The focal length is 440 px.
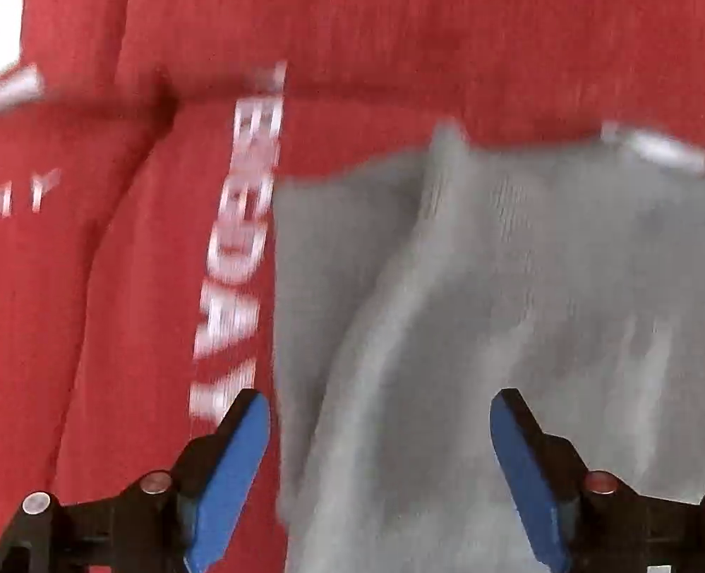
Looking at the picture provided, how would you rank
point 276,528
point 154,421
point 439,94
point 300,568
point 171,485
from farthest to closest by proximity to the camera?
1. point 439,94
2. point 154,421
3. point 276,528
4. point 300,568
5. point 171,485

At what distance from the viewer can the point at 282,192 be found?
205 mm

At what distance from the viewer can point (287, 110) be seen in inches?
9.70

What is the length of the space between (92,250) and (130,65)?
0.121m

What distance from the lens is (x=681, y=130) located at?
0.207m

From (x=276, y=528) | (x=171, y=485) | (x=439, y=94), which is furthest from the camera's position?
(x=439, y=94)

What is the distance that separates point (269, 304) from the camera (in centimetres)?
20.5

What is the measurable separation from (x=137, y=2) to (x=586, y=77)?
24.5 centimetres

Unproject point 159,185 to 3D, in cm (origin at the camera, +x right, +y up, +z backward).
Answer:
(-12.3, 6.3, -25.4)

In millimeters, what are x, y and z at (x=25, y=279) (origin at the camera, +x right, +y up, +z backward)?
(-219, 4, -232)

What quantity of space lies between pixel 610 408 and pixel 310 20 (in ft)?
0.740

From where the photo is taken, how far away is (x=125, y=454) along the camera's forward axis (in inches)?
7.43

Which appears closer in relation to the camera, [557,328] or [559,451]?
[559,451]

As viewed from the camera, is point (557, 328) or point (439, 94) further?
point (439, 94)

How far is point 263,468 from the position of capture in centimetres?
17.4

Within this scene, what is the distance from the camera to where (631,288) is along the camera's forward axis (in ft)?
0.592

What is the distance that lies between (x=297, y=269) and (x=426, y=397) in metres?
0.077

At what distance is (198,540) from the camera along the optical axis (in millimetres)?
68

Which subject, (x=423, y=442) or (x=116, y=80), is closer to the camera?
(x=423, y=442)

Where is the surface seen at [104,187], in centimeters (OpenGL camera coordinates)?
(-17.5, 6.8, -26.5)

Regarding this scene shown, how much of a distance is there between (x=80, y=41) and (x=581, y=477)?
0.319 meters

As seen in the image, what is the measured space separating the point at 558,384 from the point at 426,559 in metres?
0.088

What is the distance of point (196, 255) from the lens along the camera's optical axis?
8.81 inches
